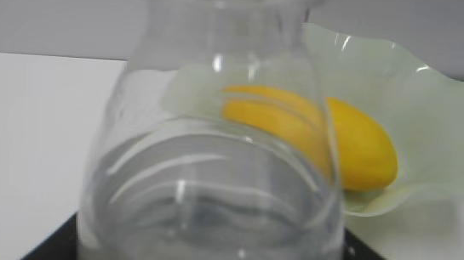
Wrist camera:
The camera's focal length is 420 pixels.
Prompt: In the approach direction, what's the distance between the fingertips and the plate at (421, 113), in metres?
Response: 0.202 m.

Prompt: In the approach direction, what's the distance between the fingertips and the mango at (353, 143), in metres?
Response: 0.143 m.

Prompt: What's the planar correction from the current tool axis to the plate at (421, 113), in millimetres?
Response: 169 mm to the right / 33 mm down.

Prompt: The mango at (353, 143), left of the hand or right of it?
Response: Right.

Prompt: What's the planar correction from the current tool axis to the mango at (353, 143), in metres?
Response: 0.098 m to the right / 0.032 m down.

